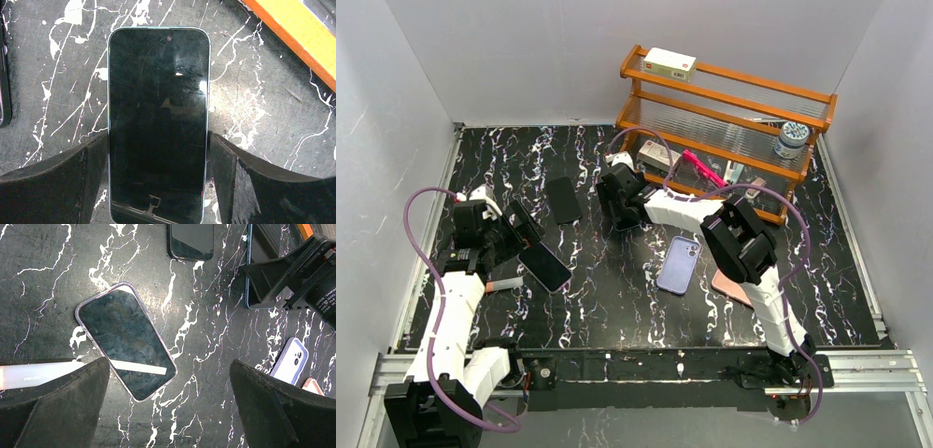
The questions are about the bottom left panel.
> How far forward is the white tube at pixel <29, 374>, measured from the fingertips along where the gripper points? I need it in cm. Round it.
I'd say 2 cm.
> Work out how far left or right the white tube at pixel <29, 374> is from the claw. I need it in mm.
Around 144 mm to the left.
